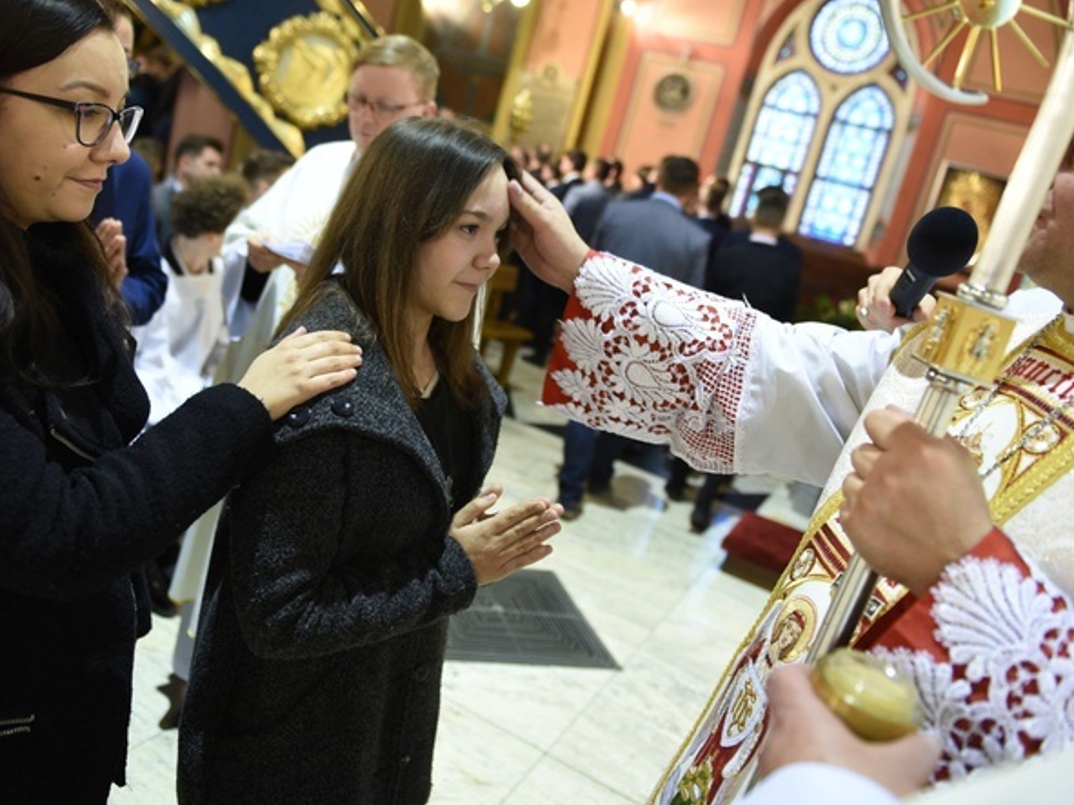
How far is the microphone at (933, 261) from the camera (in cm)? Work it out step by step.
Opposite edges: (889, 298), (973, 218)
Actual span across the view ≈ 18.9 cm
Apparent span = sqrt((973 - 889)^2 + (298 - 218)^2) = 116 px
Focal length ≈ 940 px
Depth = focal length * actual span / apparent span = 940 * 18.9 / 116 = 153.2 cm
